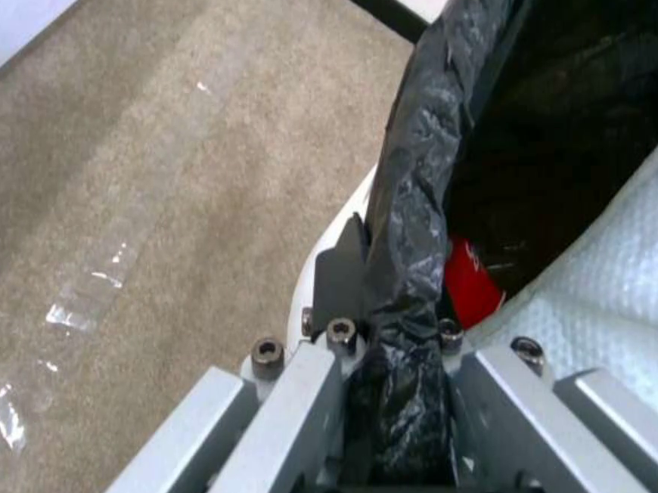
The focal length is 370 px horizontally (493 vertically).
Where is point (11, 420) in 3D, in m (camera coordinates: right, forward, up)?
(-0.310, 0.367, -0.128)

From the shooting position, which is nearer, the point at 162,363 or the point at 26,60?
the point at 162,363

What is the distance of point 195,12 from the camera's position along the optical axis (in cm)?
66.3

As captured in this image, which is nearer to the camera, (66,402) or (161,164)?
(66,402)

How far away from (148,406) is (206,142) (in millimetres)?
295

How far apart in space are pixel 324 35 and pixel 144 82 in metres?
0.356

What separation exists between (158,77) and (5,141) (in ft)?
0.676

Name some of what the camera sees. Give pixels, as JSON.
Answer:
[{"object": "white slipper", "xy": [625, 274]}, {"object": "folded-over black liner", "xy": [420, 199]}, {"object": "red can", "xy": [469, 286]}]

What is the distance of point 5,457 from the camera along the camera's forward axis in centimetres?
35.6

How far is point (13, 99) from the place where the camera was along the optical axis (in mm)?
490

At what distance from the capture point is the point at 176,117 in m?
0.566

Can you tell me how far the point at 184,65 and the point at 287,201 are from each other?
245 mm

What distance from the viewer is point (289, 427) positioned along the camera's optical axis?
69 millimetres

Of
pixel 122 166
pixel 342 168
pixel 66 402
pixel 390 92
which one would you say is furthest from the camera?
pixel 390 92

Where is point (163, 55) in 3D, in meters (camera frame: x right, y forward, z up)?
(-0.268, 0.602, 0.233)

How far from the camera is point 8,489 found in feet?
1.142

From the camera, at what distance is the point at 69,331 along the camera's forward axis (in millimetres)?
413

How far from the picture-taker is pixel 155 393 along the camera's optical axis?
16.60 inches
